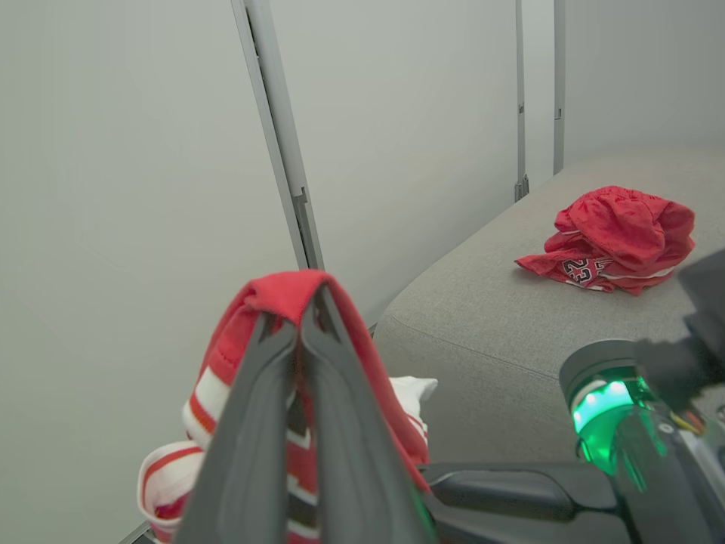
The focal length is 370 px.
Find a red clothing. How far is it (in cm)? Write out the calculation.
Position in the image: (621, 242)
Edges: (595, 289), (622, 187)
Size in pixels = √((622 - 595)² + (289 - 187)²) = 106 px
Physical size ≈ 12.7 cm
Distance from the camera = focal length · physical size / size in pixels = 370 · 12.7 / 106 = 44.3 cm
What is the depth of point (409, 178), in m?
1.005
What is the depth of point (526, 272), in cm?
53.1
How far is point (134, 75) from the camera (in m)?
0.525
